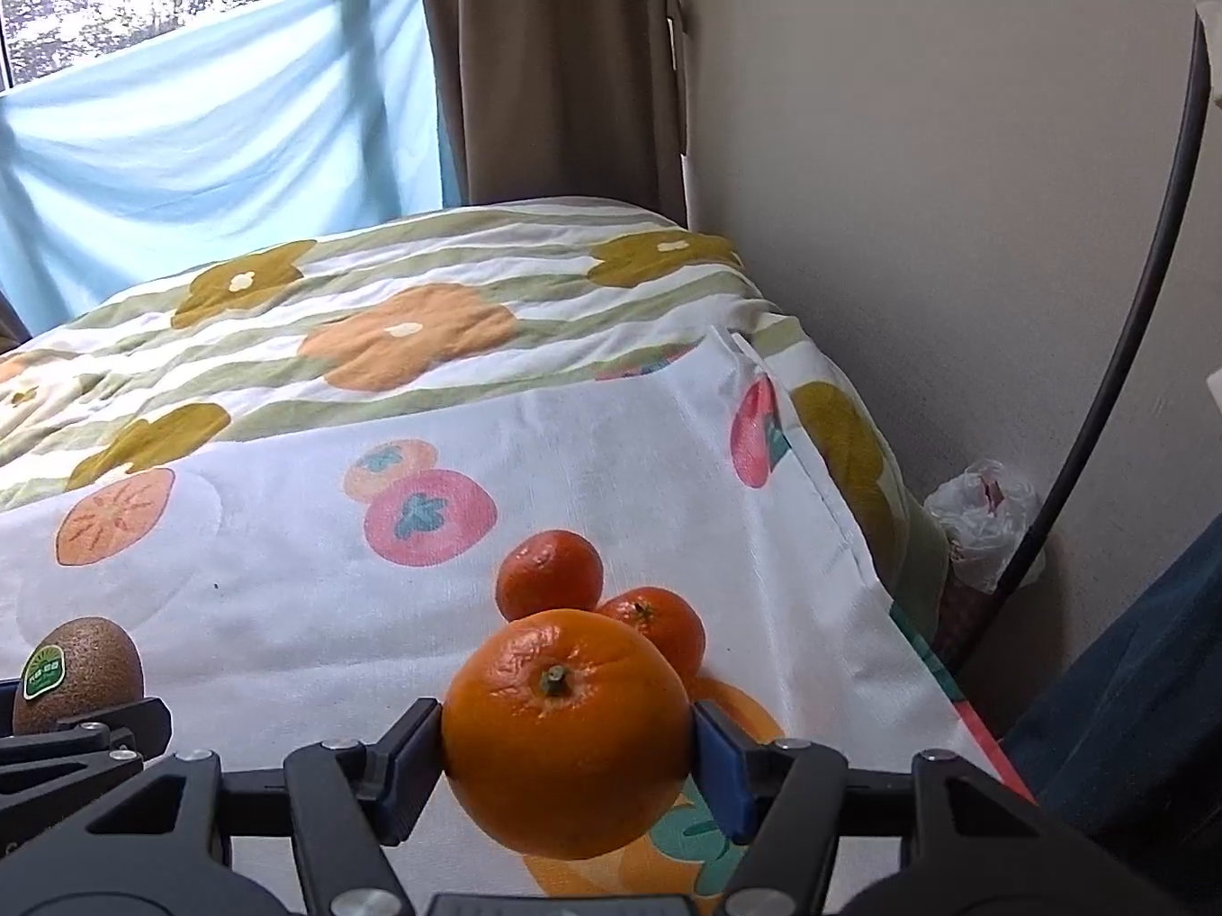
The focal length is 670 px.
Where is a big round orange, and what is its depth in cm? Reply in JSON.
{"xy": [563, 721], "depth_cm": 11.7}
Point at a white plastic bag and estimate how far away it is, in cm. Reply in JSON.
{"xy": [983, 509], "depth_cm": 64.2}
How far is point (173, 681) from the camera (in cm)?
23.5
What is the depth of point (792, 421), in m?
0.275
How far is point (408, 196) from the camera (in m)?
1.419
